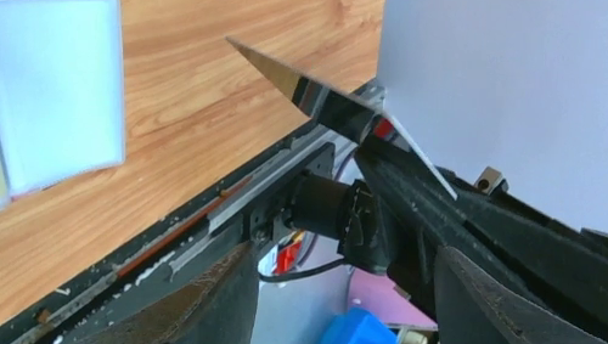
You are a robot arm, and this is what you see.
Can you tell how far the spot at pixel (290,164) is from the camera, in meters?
about 0.556 m
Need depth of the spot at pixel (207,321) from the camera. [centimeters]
about 9.4 cm
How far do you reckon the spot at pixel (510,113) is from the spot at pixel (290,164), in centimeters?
about 36.0 cm
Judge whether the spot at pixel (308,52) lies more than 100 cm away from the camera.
no
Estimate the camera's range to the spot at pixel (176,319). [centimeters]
about 9.0 cm
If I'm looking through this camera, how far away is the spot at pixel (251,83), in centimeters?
about 45.3 cm
